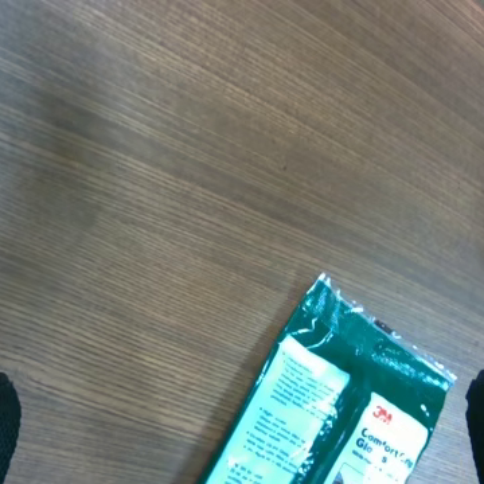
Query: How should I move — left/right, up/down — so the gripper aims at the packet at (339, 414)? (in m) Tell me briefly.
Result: It needs 0.059 meters to the right and 0.144 meters down.
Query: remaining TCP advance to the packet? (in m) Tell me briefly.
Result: Roughly 0.128 meters.
